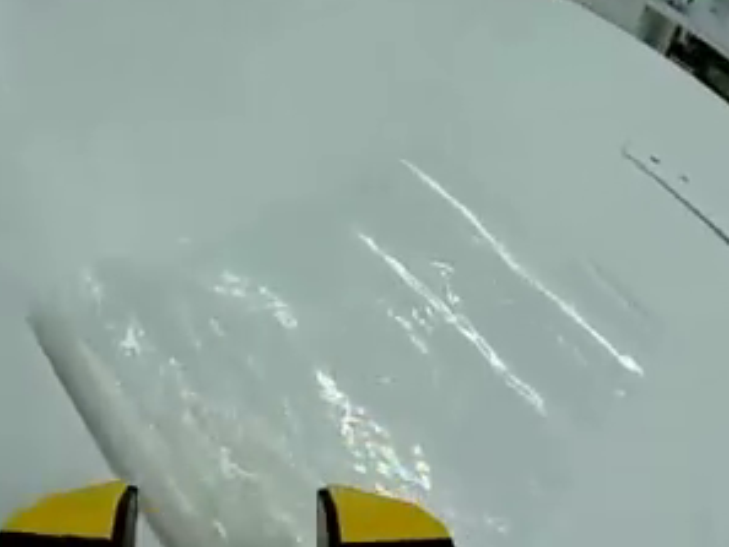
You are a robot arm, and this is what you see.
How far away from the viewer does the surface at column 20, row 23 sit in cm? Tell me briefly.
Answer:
32.3 cm or so.
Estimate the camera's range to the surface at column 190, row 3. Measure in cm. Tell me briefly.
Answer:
40.8 cm or so.
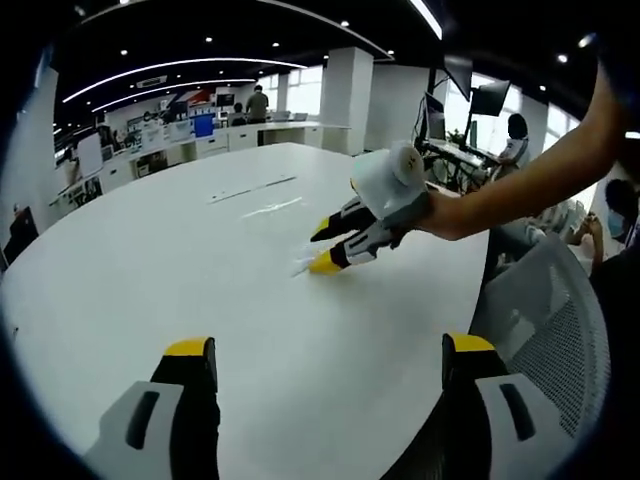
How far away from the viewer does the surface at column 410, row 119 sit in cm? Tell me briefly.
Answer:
361.1 cm or so.
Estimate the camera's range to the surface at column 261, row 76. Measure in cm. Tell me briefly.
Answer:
500.3 cm or so.
